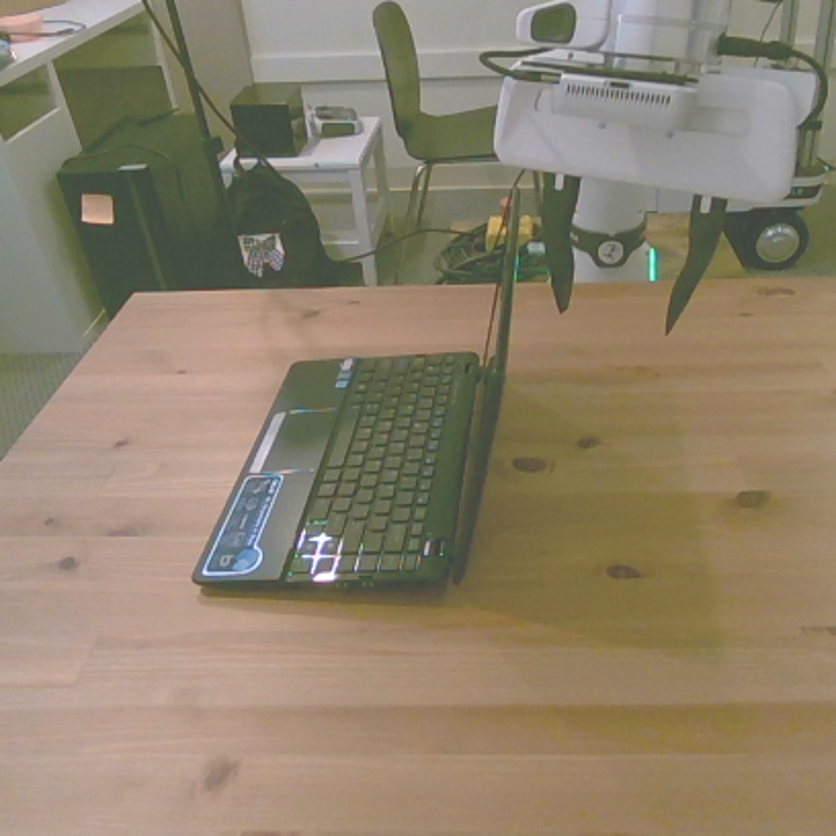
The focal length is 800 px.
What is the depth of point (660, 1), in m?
0.464
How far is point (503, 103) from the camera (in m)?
0.542
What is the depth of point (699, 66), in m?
0.491
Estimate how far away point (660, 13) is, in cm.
46.6
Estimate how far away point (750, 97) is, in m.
0.481
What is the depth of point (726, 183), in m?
0.501
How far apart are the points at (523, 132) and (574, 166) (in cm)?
4.3
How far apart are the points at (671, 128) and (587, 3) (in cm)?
9.2
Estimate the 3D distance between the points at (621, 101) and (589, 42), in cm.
4.5
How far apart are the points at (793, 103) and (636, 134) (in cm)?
9.5
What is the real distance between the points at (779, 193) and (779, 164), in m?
0.018
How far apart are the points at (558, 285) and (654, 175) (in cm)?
10.5
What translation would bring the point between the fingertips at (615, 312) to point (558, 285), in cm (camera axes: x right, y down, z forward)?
-4.1, -1.9, 0.1
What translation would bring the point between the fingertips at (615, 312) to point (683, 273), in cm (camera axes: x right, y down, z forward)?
3.9, -2.4, -3.9
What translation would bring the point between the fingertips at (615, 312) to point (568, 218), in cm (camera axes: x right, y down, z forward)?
-3.5, -6.5, -1.6
